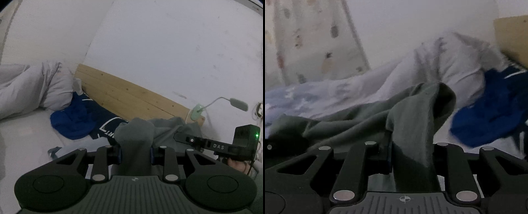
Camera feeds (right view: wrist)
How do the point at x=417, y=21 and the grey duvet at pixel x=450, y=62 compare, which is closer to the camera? grey duvet at pixel x=450, y=62
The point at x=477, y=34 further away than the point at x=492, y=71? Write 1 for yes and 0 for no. 1
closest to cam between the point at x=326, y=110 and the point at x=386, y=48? point at x=326, y=110
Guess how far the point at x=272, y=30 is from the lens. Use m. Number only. 1.46
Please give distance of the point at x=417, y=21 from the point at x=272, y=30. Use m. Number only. 1.19
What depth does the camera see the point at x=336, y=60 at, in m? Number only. 1.50
